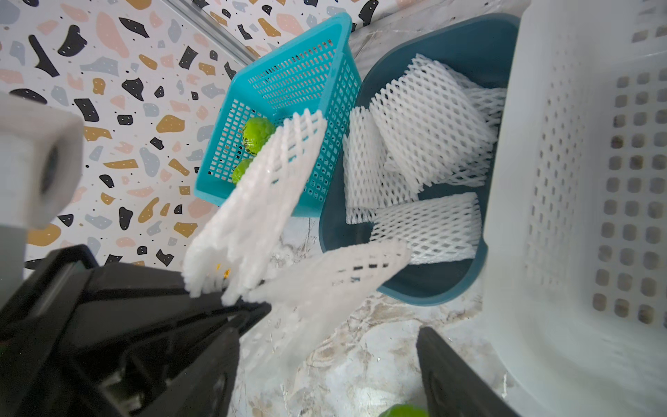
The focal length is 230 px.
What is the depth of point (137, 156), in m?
0.548
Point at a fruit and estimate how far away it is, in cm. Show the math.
Pixel: (258, 129)
Endpoints: (245, 147), (267, 118)
Apparent span = √((267 − 245)² + (147 − 118)²) = 36 px
Real span ≈ 6.9 cm
Distance from the camera = focal length × real span / apparent span = 230 × 6.9 / 36 = 44.1 cm
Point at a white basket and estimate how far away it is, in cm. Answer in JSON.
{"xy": [575, 230], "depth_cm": 16.7}
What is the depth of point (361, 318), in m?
0.275
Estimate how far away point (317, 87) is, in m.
0.412
